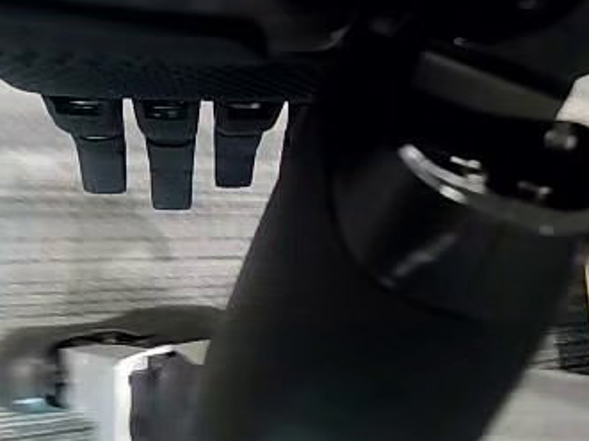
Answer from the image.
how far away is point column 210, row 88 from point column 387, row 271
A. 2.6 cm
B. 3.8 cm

B. 3.8 cm

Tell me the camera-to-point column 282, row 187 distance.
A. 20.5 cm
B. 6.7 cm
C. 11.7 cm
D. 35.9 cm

B. 6.7 cm

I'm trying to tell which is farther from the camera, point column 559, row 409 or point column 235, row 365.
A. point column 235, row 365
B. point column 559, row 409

B. point column 559, row 409

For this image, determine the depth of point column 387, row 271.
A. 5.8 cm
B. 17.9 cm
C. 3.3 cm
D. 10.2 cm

A. 5.8 cm

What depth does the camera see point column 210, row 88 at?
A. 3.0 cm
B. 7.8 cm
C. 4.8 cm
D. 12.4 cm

B. 7.8 cm

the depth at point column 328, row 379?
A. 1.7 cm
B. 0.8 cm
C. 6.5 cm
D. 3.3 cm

C. 6.5 cm

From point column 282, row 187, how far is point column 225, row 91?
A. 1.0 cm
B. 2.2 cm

B. 2.2 cm

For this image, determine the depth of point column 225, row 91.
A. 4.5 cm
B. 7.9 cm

B. 7.9 cm

